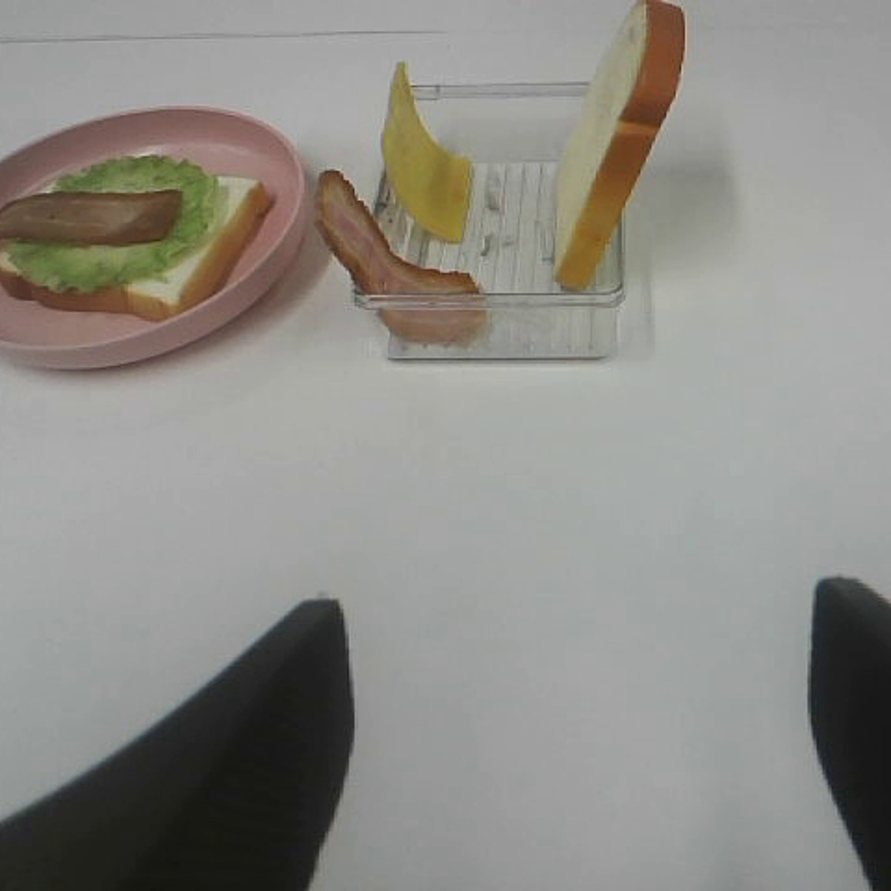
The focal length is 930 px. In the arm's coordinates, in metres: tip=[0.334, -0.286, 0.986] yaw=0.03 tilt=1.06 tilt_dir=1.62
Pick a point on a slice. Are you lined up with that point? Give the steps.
Slice: at (633, 88)
Going straight down, the gripper lands: below the image
Offset right in the image ≈ 0.031 m
Offset up in the image ≈ 0.312 m
Image right, in the arm's axes = (cos(yaw), sin(yaw)) = (cos(0.03), sin(0.03)) = (1.000, 0.030)
Image up, in the arm's axes = (-sin(yaw), cos(yaw)) = (-0.030, 1.000)
Move = offset right × image right + offset up × image up = 0.031 × (1.000, 0.030) + 0.312 × (-0.030, 1.000) = (0.022, 0.313) m
New position = tip + move = (0.334, -0.286) + (0.022, 0.313) = (0.356, 0.027) m
Distance to move = √(0.022² + 0.313²) = 0.314 m
Lined up (within 0.02 m)? 0.314 ≥ 0.02, so no
